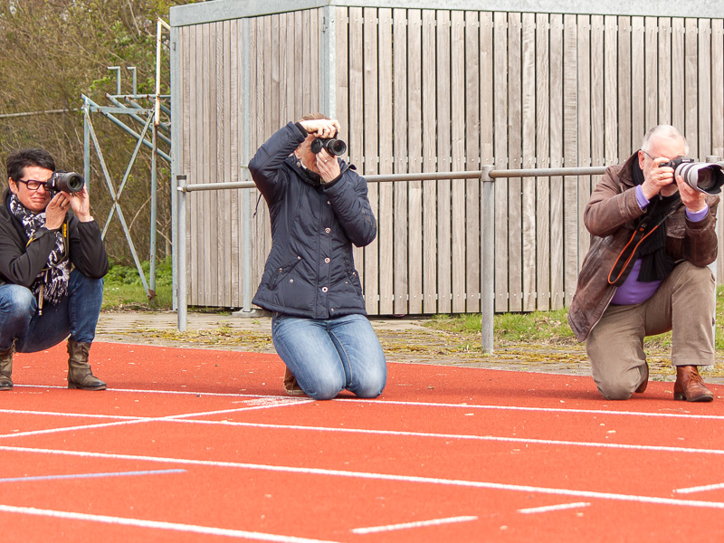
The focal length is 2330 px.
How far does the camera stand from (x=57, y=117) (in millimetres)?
35387

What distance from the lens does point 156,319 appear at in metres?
22.4

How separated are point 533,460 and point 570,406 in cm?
276

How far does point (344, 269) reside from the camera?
11390 mm

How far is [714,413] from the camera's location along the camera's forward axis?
31.9 feet

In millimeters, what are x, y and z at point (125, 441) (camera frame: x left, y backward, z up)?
(858, -8434, -615)

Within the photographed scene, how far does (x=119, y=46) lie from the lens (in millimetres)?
34297

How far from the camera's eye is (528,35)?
21.9 m

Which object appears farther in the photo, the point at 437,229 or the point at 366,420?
the point at 437,229

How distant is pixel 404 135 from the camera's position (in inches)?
843

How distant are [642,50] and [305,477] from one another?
621 inches

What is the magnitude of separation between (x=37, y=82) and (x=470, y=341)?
19.6 meters

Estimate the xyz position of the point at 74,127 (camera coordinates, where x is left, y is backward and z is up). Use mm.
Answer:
(4322, -34982, 2171)

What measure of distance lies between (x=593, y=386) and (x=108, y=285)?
21.4 metres

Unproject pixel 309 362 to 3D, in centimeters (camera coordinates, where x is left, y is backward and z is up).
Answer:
(25, -1084, -42)

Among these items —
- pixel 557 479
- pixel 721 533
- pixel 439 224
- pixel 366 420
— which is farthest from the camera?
pixel 439 224

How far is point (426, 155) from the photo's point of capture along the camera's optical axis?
2147 centimetres

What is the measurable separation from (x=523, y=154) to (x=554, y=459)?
14457 millimetres

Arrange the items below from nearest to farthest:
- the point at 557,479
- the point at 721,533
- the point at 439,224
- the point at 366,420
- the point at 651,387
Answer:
the point at 721,533
the point at 557,479
the point at 366,420
the point at 651,387
the point at 439,224

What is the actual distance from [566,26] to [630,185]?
1144 centimetres

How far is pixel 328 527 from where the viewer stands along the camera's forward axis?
568 cm

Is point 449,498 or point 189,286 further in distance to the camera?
point 189,286

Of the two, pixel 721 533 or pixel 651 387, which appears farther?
pixel 651 387
